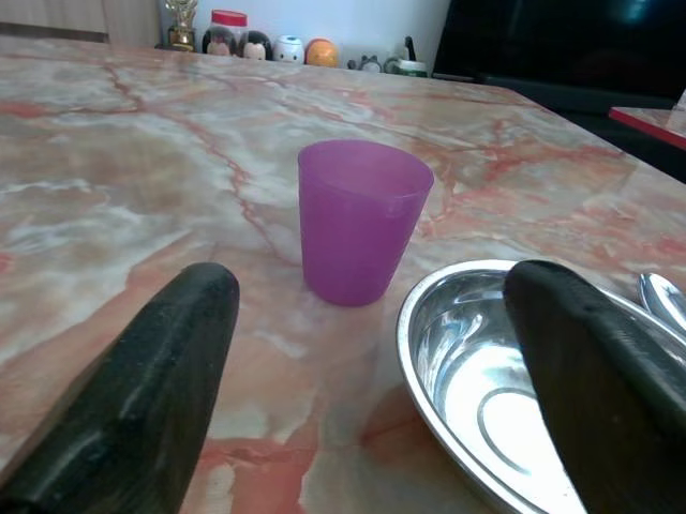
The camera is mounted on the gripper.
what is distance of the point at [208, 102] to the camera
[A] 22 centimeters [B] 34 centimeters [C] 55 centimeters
C

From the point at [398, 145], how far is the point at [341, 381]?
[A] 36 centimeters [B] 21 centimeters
A

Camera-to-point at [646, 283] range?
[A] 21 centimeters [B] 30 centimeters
B

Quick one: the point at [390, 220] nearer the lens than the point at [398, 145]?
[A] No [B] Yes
B

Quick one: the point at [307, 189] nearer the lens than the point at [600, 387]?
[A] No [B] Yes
A

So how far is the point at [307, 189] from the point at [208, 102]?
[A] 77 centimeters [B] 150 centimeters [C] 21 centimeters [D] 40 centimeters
D

